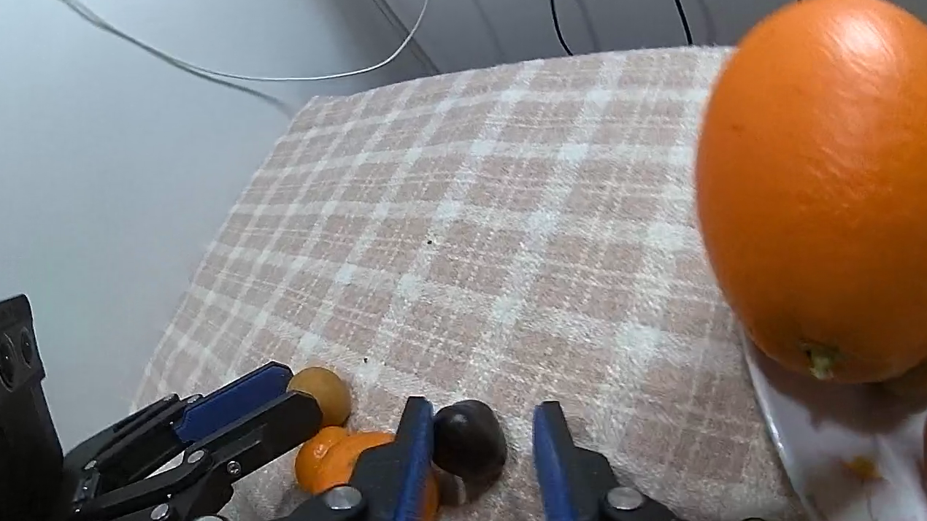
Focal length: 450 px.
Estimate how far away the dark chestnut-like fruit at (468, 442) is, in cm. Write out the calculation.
Physical size: about 2.3 cm
Edges: (449, 473), (490, 408)
Apparent size = sqrt((490 - 449)^2 + (473 - 408)^2) = 77 px
Depth = focal length * physical size / apparent size = 450 * 2.3 / 77 = 13.4 cm
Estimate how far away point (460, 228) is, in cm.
19.1
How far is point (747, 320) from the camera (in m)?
0.068
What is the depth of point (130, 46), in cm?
24.6
